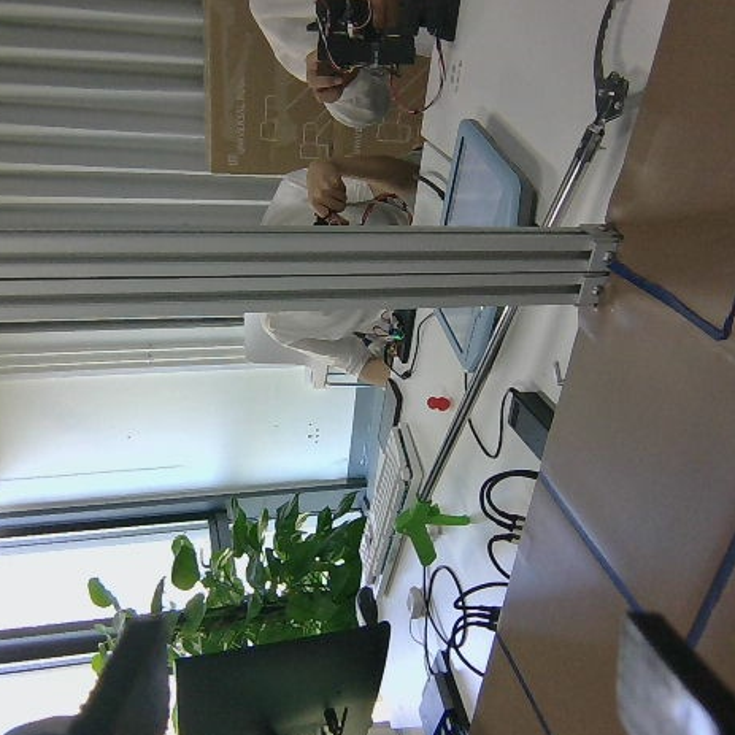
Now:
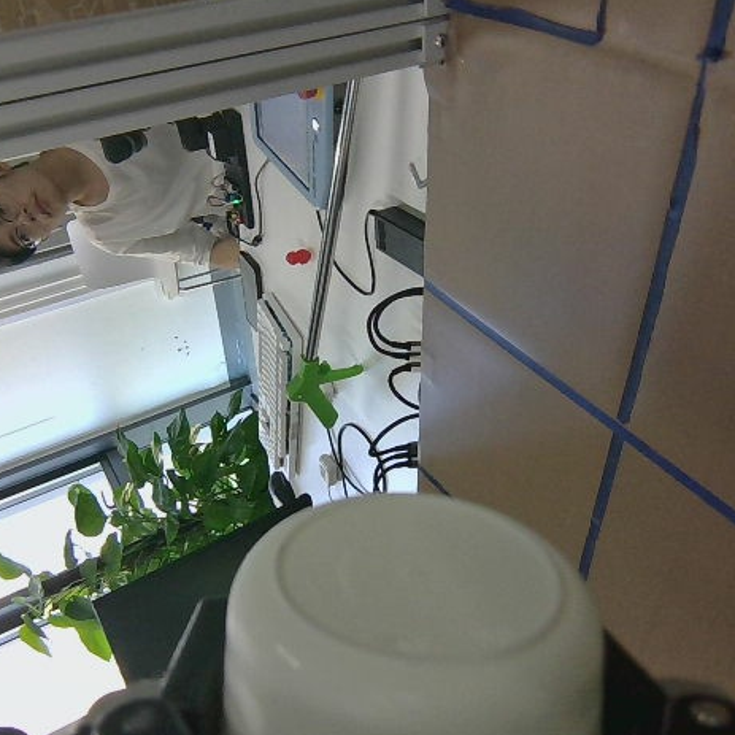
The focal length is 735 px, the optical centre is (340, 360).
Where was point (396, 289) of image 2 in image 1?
[515, 466]
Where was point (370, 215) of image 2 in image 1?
[510, 392]
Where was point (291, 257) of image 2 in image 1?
[432, 401]
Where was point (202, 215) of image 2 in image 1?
[365, 332]
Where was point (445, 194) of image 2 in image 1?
[573, 406]
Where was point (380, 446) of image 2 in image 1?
[467, 601]
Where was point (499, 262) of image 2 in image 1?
[606, 481]
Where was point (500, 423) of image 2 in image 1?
[578, 621]
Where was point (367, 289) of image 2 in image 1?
[492, 453]
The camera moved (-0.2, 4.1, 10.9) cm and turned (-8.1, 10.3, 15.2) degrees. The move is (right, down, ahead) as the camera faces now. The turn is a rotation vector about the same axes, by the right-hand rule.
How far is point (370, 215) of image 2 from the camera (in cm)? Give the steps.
In image 1: (510, 392)
Lens distortion: small
Without the rotation = (510, 392) rotated by (8.1, -10.3, -15.2) degrees = (366, 262)
Disparity in y = 262 − 215 = 47 px
Pixels from centre = 262 − 360 = -98 px
Depth = (focal length × move down − pixels from centre × move ahead) / disparity = (735 × 4.1 − (-98) × 10.9) / 47 = (3013.5 − (-1068.2)) / 47 = 4081.7 / 47 = 86.8 cm
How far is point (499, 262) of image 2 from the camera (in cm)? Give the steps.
In image 1: (606, 481)
Lens distortion: small
Without the rotation = (606, 481) rotated by (8.1, -10.3, -15.2) degrees = (472, 321)
Disparity in y = 321 − 262 = 59 px
Pixels from centre = 321 − 360 = -39 px
Depth = (focal length × move down − pixels from centre × move ahead) / disparity = (735 × 4.1 − (-39) × 10.9) / 59 = (3013.5 − (-425.1)) / 59 = 3438.6 / 59 = 58.3 cm
